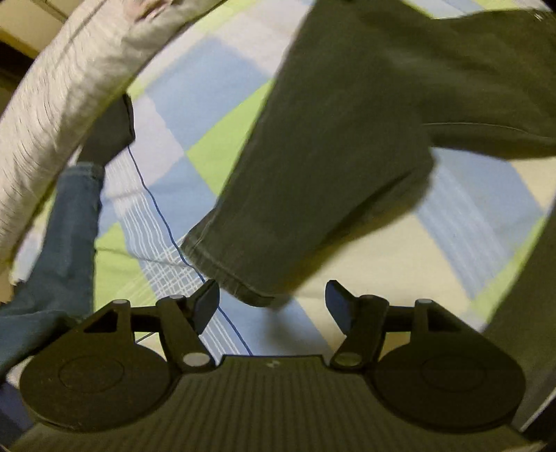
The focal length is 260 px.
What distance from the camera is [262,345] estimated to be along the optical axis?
8.42 inches

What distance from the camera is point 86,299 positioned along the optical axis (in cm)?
28.9

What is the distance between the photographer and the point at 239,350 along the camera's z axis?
0.22 m

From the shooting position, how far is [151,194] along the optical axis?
0.907ft

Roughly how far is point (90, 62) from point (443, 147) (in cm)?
51.1

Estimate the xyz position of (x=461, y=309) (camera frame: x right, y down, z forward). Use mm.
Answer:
(151, 63, 163)

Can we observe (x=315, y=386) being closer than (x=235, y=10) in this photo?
Yes

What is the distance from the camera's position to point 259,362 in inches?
2.47

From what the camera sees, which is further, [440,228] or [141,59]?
[141,59]

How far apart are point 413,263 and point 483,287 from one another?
7.0 centimetres

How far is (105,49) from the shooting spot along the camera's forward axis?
10.96 inches

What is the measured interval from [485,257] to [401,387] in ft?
0.60

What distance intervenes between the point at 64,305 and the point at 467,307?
476 mm

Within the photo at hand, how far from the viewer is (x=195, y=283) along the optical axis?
241 millimetres

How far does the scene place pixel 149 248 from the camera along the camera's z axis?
0.27 meters

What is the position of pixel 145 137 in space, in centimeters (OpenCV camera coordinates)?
(-17.1, -12.5, 29.7)

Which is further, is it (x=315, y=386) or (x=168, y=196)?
(x=168, y=196)

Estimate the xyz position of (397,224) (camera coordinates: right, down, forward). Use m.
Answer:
(0.097, -0.005, 0.191)

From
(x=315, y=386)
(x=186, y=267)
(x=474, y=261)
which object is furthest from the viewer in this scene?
(x=186, y=267)

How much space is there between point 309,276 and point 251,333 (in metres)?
0.07

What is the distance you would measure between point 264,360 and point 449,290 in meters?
0.18

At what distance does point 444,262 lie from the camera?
0.567ft

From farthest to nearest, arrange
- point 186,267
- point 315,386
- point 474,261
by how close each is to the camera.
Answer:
point 186,267 → point 474,261 → point 315,386
